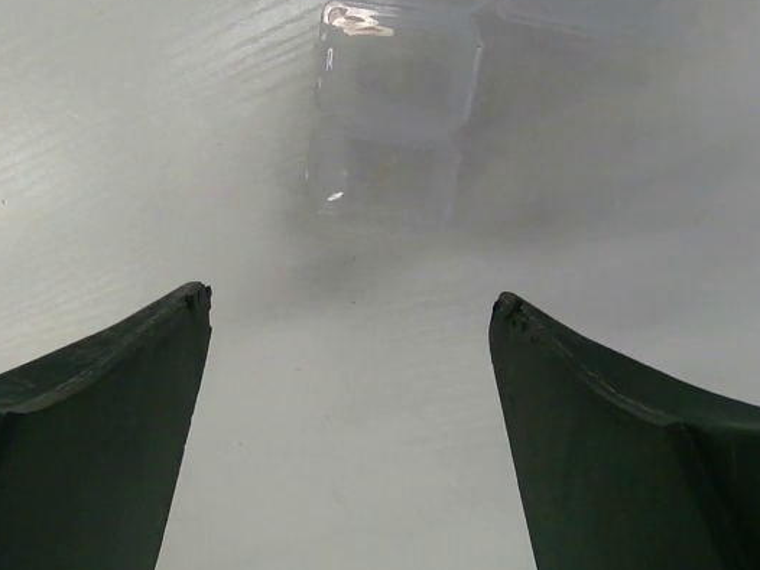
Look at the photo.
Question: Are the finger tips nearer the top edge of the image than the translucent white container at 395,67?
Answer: no

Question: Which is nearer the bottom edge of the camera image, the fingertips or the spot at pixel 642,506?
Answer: the spot at pixel 642,506

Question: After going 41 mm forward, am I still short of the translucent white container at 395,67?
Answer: yes

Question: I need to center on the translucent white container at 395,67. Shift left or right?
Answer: right

